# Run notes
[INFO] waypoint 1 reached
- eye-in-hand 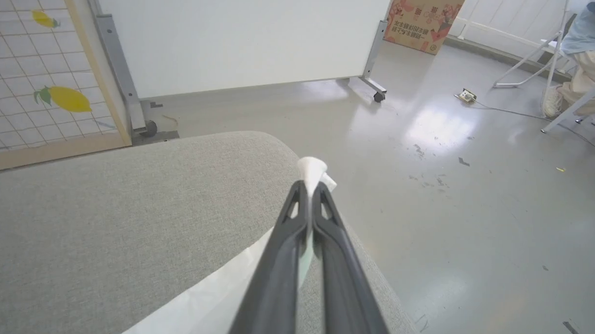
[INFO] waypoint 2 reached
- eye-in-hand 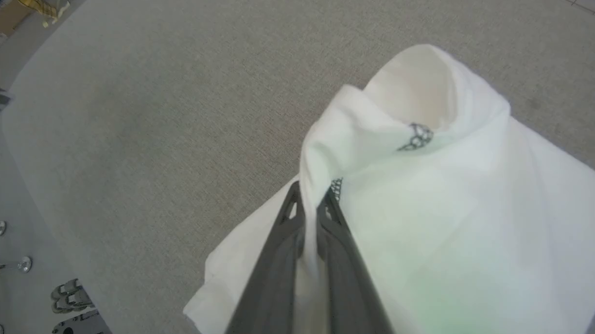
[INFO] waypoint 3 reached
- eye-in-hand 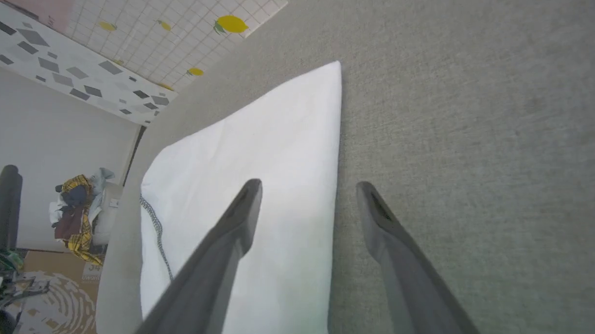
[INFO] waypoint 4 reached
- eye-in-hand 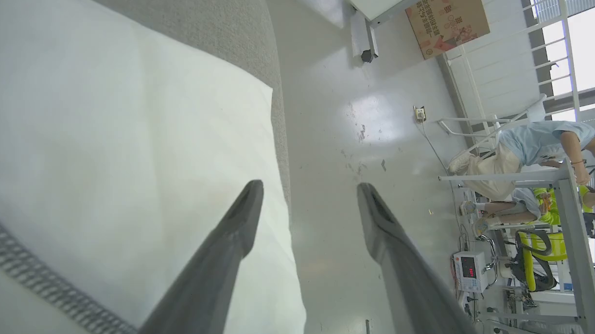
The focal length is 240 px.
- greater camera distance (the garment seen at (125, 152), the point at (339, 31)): the point at (339, 31)
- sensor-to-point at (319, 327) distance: 68.1 cm
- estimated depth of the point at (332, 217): 81.4 cm
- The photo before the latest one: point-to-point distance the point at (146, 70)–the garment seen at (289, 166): 125.8 cm
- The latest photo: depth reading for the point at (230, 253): 7.6 cm
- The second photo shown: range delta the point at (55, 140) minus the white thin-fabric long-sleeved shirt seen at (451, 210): 9.4 cm
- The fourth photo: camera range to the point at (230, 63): 18.7 cm
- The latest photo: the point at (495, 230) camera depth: 213.8 cm
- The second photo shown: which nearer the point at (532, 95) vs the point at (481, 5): the point at (532, 95)
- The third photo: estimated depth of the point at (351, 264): 11.9 cm
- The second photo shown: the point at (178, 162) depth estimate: 18.4 cm
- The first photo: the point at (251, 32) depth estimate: 93.8 cm
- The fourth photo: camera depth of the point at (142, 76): 13.5 cm
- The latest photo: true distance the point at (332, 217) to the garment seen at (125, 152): 74.4 cm
